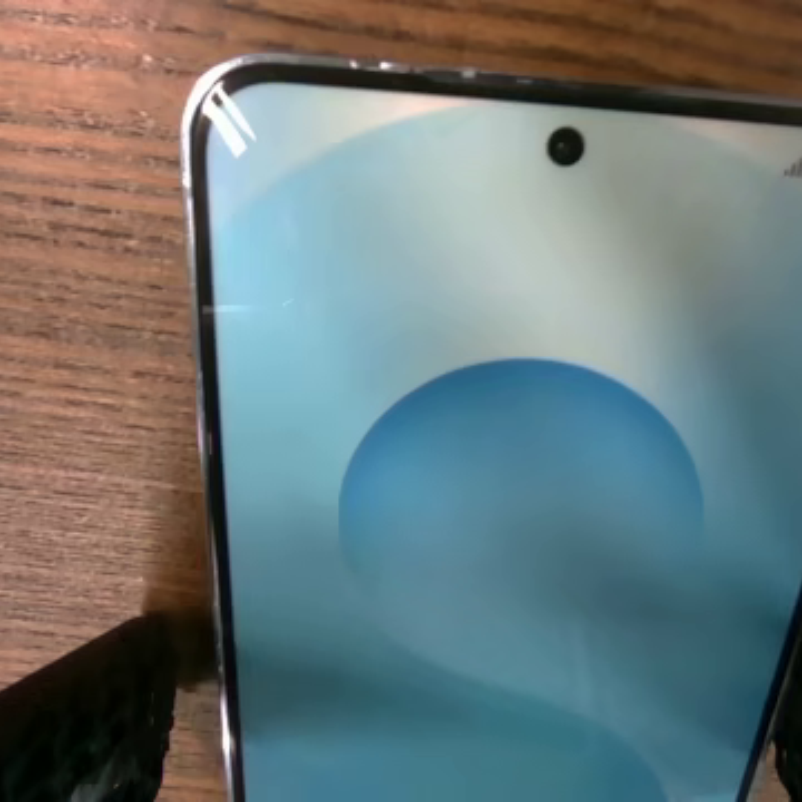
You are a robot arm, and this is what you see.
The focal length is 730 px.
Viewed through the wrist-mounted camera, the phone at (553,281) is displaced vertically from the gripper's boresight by 5 centimeters up.
